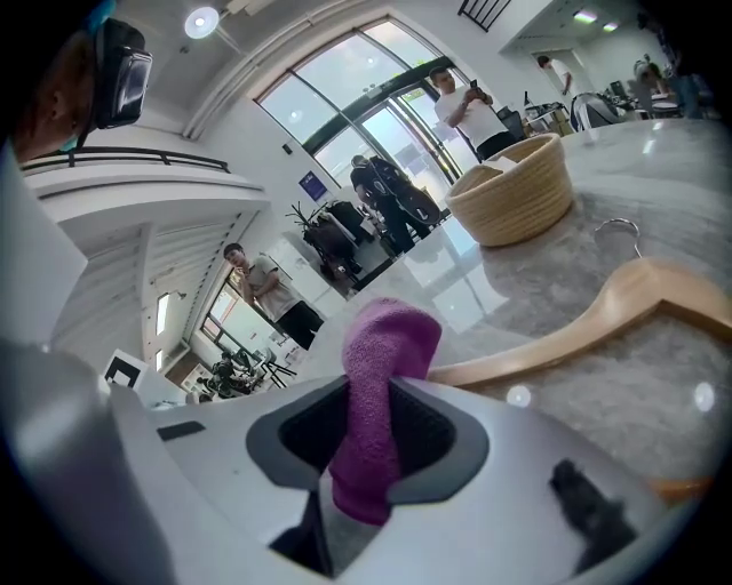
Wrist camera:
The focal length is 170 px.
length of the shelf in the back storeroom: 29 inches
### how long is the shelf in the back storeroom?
the shelf in the back storeroom is 29 inches long.

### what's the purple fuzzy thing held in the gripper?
it looks like a purple cloth.

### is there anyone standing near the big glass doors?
yes, there is

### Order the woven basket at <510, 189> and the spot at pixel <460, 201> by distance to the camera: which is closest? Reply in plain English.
The closer one is the woven basket at <510, 189>.

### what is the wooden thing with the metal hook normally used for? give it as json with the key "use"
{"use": "hanging up clothes"}

